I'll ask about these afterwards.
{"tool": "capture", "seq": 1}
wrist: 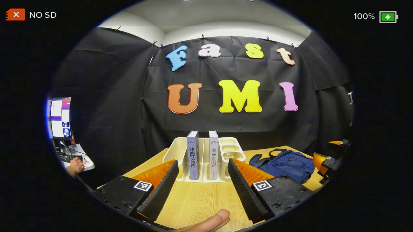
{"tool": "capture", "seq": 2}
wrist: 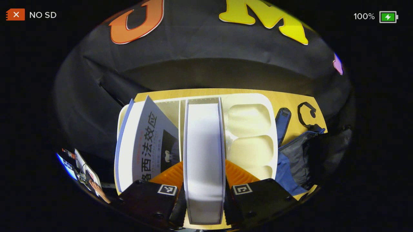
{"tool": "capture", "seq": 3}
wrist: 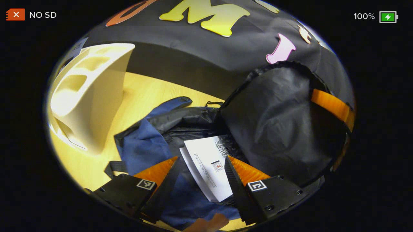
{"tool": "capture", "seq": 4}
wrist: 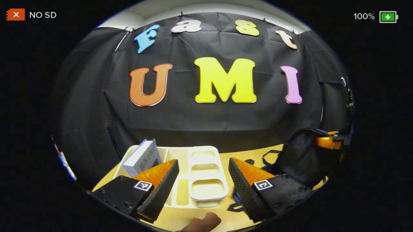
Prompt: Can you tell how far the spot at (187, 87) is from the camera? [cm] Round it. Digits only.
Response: 51

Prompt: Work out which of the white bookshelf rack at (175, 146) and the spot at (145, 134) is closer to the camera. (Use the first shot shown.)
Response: white bookshelf rack at (175, 146)

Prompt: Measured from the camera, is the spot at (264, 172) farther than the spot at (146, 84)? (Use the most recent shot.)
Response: No

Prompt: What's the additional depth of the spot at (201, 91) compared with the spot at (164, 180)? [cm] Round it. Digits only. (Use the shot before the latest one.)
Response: 42

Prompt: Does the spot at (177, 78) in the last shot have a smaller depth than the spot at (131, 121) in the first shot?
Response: Yes

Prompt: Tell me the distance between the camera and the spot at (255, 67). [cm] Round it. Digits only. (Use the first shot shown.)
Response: 72

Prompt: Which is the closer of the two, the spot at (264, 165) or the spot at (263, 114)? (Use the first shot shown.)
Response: spot at (264, 165)

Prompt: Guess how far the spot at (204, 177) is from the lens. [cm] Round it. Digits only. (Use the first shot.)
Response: 39

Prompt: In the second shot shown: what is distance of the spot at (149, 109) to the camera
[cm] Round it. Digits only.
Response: 13

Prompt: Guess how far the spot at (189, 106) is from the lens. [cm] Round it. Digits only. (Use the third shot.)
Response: 41

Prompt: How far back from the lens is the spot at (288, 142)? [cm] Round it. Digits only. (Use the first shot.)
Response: 67

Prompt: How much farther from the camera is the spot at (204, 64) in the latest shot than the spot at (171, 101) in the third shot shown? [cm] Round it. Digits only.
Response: 16

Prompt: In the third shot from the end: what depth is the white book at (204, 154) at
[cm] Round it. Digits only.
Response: 11

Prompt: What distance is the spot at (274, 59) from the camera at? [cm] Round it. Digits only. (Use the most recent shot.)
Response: 44

